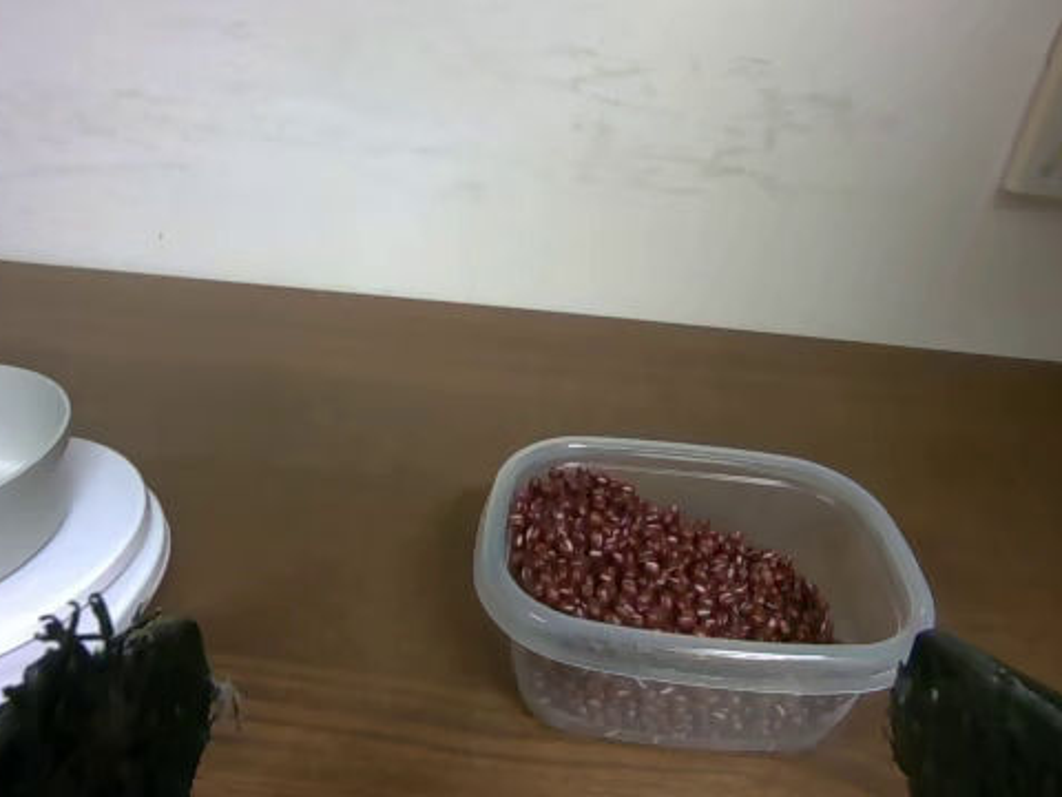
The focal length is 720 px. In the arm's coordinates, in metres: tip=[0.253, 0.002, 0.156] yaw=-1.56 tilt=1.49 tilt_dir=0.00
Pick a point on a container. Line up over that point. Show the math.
Container: pixel (629, 685)
Where the gripper would land: below the picture
Error right in the picture ≈ 0.032 m
Error up in the picture ≈ 0.099 m
Picture right, in the arm's axes = (cos(yaw), sin(yaw)) = (cos(-1.56), sin(-1.56)) = (0.011, -1.000)
Picture up, in the arm's axes = (-sin(yaw), cos(yaw)) = (1.000, 0.011)
Move = error right · picture right + error up · picture up = 0.032 · (0.011, -1.000) + 0.099 · (1.000, 0.011) = (0.099, -0.031) m
Goal = tip + move = (0.253, 0.002) + (0.099, -0.031) = (0.352, -0.029) m
Length of the move = √(0.099² + (-0.031)²) = 0.104 m
Lined up already (within 0.02 m)? 0.104 ≥ 0.02, so no
